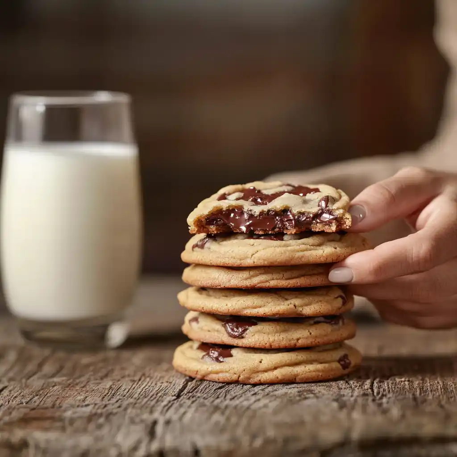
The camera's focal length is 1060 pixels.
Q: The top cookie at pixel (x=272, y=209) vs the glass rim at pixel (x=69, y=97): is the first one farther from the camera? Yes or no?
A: No.
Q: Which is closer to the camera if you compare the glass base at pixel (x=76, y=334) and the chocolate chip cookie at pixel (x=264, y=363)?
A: chocolate chip cookie
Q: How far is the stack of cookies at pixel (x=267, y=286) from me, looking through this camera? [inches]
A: 18.2
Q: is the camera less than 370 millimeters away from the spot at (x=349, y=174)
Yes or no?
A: No.
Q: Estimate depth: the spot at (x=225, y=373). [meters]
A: 0.478
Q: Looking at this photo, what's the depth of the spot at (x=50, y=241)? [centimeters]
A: 59.1
